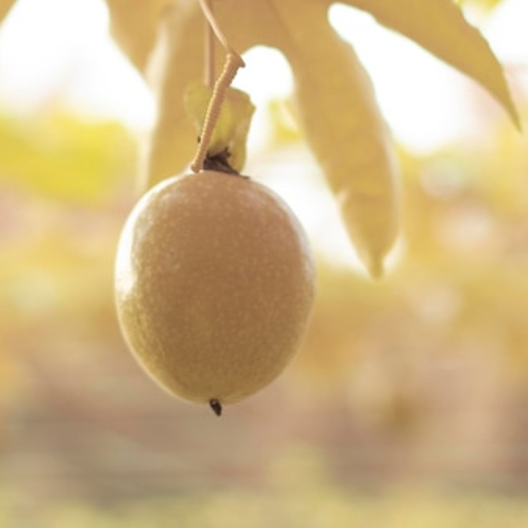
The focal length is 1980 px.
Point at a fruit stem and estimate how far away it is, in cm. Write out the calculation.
Pixel: (215, 106)
Endpoints: (193, 172), (235, 52)
Size in the image = √((235 − 193)² + (172 − 52)²) = 127 px
Actual size ≈ 3.6 cm
Depth = focal length × actual size / size in the image = 1980 × 3.6 / 127 = 56.1 cm
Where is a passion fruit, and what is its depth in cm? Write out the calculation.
Pixel: (212, 285)
Endpoints: (209, 170), (218, 413)
Size in the image = √((218 − 209)² + (413 − 170)²) = 243 px
Actual size ≈ 7.0 cm
Depth = focal length × actual size / size in the image = 1980 × 7.0 / 243 = 57.0 cm
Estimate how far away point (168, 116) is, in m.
0.687
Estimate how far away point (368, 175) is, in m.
0.677
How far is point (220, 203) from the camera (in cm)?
57.6
